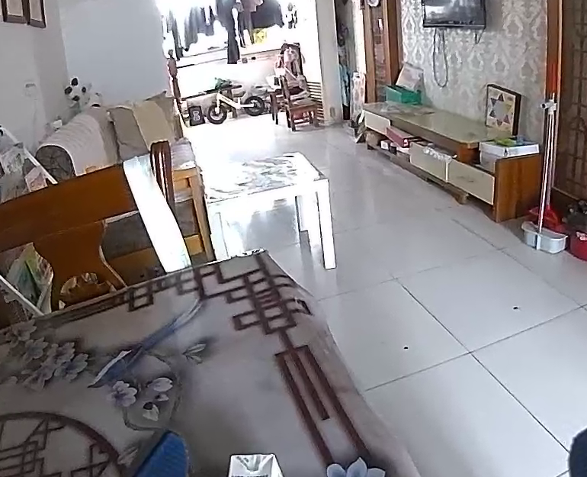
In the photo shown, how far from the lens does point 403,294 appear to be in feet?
6.419

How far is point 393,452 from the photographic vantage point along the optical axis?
388 millimetres

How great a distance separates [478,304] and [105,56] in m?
3.245

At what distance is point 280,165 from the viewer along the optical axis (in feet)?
7.951

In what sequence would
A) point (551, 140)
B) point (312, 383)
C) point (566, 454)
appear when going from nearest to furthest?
point (312, 383), point (566, 454), point (551, 140)

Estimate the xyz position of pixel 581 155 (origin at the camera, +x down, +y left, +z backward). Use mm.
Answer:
(-474, -1446, -2064)

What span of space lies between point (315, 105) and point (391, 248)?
10.132 ft

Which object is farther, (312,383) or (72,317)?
(72,317)

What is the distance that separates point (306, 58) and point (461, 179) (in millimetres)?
3105

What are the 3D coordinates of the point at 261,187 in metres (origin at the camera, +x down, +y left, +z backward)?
(-0.235, 0.151, -2.151)

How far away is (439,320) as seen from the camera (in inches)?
68.90

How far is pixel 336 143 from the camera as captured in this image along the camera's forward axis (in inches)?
170.75

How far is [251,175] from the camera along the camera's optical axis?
2348mm

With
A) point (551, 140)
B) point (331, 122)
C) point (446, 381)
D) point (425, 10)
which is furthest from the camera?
point (331, 122)

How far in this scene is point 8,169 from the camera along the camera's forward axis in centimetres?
153.9

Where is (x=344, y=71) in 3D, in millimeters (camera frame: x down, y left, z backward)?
(-1831, -495, -4893)

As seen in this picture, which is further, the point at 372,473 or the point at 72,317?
the point at 72,317

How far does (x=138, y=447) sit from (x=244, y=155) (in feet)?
13.254

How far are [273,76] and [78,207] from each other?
505.8 cm

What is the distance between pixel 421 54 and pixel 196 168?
232.4 centimetres

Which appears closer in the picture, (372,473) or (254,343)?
(372,473)

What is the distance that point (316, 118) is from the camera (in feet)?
16.622

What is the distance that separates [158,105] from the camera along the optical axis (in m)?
3.359
